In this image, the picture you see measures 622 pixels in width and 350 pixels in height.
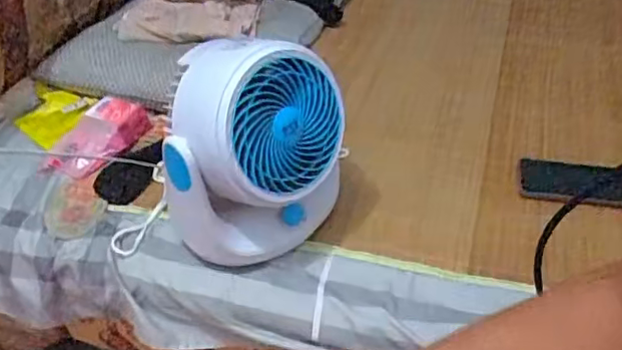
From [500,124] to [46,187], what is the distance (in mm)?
884

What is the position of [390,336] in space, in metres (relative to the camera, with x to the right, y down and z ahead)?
(0.093, 0.190, 0.696)

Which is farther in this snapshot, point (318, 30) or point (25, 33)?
point (318, 30)

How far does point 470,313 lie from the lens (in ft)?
2.300

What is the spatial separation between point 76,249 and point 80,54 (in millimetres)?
436

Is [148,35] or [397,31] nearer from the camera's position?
[148,35]

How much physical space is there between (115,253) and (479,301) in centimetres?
47.4

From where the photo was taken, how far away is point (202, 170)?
673 mm

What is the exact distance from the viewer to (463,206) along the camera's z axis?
33.36 inches

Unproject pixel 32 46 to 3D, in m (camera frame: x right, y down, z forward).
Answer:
(-0.484, -0.223, 1.040)

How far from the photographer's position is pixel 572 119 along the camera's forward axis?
4.046ft

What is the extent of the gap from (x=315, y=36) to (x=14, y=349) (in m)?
0.798

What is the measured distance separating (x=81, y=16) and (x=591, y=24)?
1.103 meters

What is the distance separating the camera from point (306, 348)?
72.5 centimetres

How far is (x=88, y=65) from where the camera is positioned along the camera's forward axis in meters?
1.069

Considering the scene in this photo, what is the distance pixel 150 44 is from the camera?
1091 mm

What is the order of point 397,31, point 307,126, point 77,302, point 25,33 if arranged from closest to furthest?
point 307,126 < point 77,302 < point 25,33 < point 397,31

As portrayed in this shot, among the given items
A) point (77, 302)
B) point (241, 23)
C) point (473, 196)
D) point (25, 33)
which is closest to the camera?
point (77, 302)

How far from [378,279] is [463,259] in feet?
0.387

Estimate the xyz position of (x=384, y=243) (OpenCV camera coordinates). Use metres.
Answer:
(0.099, 0.092, 0.794)

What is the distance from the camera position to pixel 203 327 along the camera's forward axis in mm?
763

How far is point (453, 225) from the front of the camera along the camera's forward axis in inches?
32.31

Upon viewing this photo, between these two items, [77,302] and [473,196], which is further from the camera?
[473,196]
